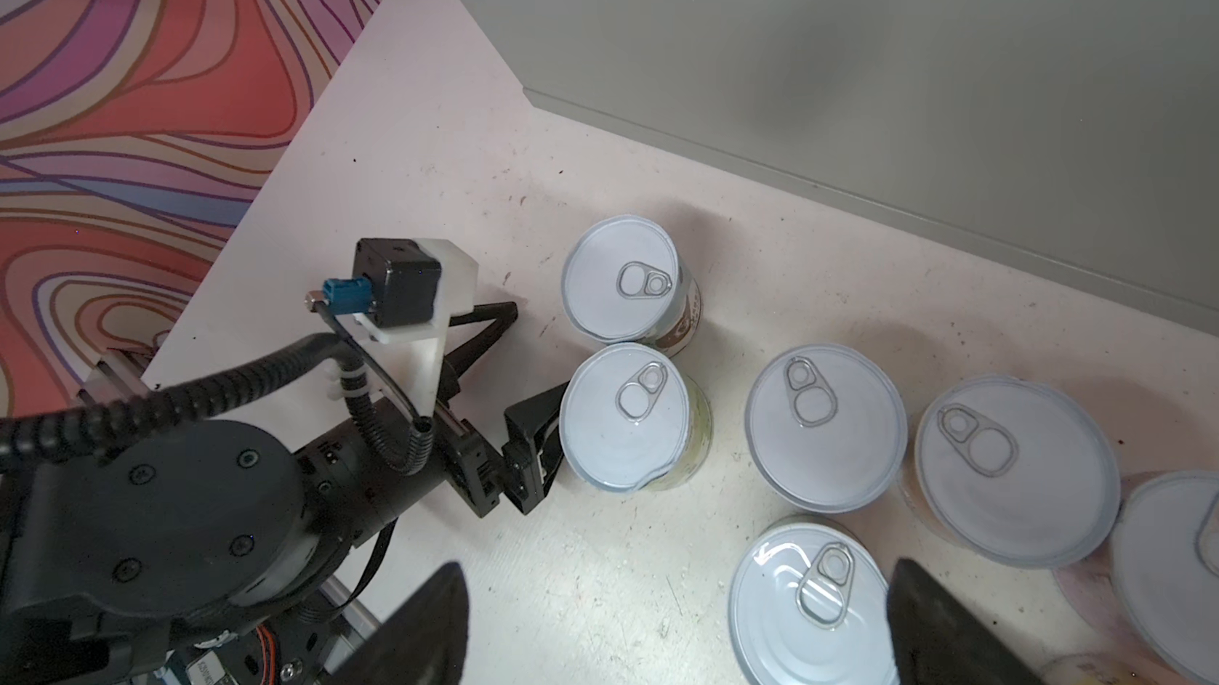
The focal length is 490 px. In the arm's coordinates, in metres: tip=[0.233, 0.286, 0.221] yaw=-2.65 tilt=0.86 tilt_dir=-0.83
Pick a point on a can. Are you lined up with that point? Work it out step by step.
Can: at (632, 297)
Going straight down, the gripper lands at: (753, 538)
Error right in the image ≈ -0.061 m
Error up in the image ≈ 0.120 m
Image right, in the arm's axes = (cos(yaw), sin(yaw)) = (cos(-2.65), sin(-2.65)) = (-0.882, -0.472)
Image up, in the arm's axes = (-sin(yaw), cos(yaw)) = (0.472, -0.882)
Move = error right * image right + error up * image up = -0.061 * (-0.882, -0.472) + 0.120 * (0.472, -0.882) = (0.110, -0.077) m
Target = tip + move = (0.233, 0.286) + (0.110, -0.077) = (0.343, 0.209) m
Distance to move = sqrt(0.110^2 + (-0.077)^2) = 0.134 m
Lined up (within 0.02 m)? 0.134 >= 0.02, so no
